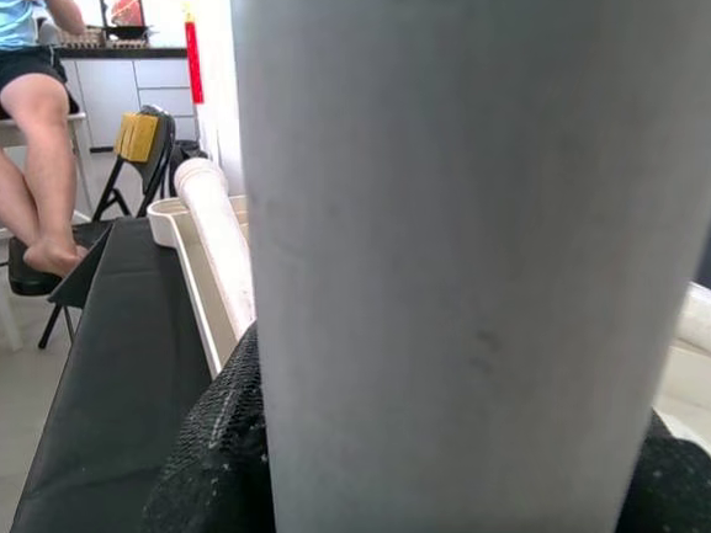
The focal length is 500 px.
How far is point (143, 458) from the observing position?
0.815 ft

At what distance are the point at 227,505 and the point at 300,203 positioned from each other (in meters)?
0.04

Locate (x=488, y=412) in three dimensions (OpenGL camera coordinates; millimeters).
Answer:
(15, -16, -56)

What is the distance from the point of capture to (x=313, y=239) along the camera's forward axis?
0.06 meters

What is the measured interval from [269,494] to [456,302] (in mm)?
34

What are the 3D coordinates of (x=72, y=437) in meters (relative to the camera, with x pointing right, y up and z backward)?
(-0.142, -0.086, -0.254)

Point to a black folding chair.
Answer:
[150,176]

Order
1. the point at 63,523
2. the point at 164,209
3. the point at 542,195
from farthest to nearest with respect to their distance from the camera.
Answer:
the point at 164,209 → the point at 63,523 → the point at 542,195

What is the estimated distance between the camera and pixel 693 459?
2.55 inches

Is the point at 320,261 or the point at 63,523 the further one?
the point at 63,523

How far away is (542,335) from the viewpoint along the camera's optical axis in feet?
0.18

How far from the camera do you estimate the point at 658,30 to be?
0.05m

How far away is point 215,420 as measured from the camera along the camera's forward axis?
6.4 centimetres

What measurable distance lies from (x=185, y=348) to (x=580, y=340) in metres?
0.31

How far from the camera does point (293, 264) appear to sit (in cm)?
5.9

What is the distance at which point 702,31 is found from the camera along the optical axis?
0.05 meters

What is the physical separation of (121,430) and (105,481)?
0.108 ft

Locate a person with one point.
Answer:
(20, 99)

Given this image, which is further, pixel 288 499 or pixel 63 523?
pixel 63 523
